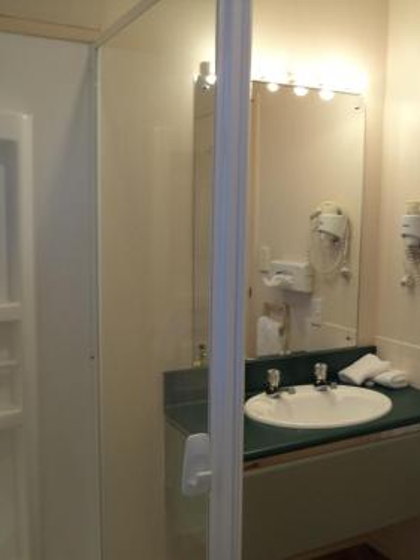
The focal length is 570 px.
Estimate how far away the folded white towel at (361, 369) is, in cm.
232.0
